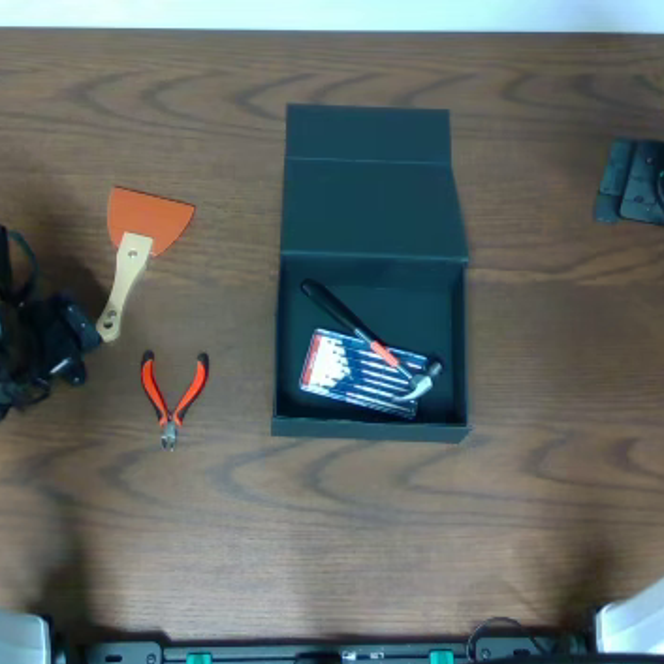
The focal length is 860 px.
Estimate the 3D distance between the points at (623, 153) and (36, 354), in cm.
53.9
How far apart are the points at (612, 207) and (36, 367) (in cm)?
52.7
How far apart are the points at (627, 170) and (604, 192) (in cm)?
2.5
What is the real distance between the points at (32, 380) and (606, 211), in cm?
53.5
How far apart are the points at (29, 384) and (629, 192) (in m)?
0.56
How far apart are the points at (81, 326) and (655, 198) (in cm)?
52.5
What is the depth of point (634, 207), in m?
0.69
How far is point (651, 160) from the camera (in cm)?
69.1
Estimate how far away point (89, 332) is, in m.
0.83
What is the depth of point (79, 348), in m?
0.82
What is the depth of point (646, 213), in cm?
69.3
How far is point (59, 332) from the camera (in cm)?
81.0
